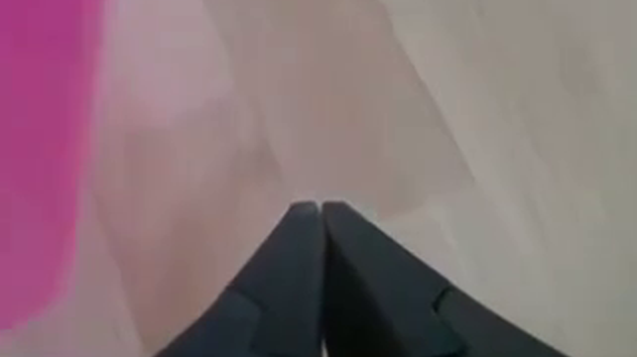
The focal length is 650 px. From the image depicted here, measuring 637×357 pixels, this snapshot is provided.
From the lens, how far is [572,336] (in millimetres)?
163

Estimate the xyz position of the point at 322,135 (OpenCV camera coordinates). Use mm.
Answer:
(1, -12, 175)

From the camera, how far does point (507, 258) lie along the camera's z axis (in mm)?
168

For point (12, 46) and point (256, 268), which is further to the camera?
point (12, 46)

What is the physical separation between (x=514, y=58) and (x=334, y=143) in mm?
59

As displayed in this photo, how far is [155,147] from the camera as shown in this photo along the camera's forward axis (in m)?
0.17

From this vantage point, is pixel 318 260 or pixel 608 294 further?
pixel 608 294

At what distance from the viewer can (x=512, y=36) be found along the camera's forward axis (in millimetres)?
190

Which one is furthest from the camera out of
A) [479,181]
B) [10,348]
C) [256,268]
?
[479,181]

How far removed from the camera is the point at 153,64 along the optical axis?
0.18 metres

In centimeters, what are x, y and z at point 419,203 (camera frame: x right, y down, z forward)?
(2.6, 0.6, 17.1)

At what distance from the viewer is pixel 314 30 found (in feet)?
0.61

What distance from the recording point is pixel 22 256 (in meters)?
0.15

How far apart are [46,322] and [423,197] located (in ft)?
0.32

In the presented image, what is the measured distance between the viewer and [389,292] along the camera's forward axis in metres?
0.08

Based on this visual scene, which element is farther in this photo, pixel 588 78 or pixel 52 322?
pixel 588 78

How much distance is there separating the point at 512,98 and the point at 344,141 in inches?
1.94

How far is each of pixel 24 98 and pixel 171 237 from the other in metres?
0.05

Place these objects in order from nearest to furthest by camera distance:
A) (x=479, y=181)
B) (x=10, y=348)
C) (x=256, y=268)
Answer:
(x=256, y=268) → (x=10, y=348) → (x=479, y=181)

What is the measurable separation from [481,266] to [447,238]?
0.01 meters

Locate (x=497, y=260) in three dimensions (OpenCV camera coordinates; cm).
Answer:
(4.4, 2.0, 16.8)

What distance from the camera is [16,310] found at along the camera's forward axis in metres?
0.15

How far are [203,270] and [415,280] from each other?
9.0 cm
